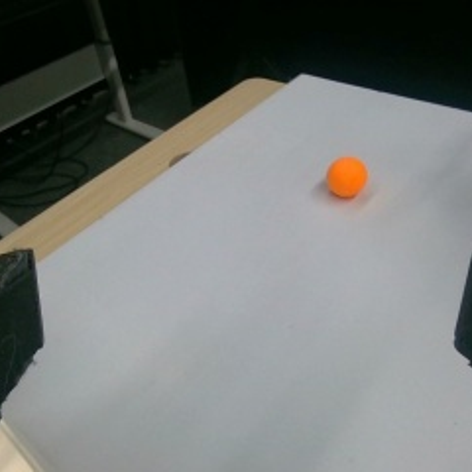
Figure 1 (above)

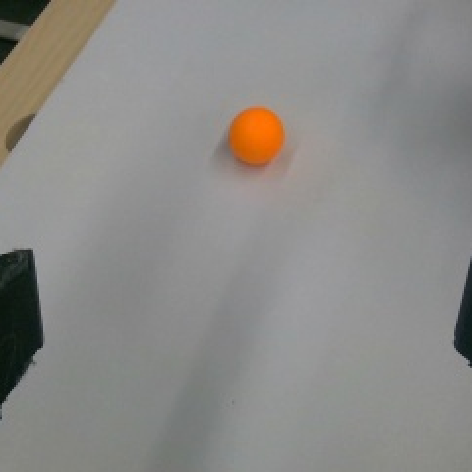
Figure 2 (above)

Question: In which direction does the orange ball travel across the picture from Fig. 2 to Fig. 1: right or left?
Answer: Right.

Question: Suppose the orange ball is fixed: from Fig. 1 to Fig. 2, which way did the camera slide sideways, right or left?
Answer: Right.

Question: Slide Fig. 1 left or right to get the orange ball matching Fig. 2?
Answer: Left.

